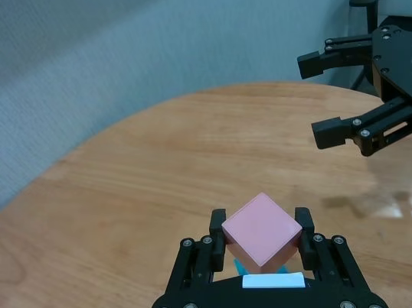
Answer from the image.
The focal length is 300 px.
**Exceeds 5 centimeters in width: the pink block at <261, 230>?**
no

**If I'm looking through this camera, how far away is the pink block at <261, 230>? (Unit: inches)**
5.8 inches

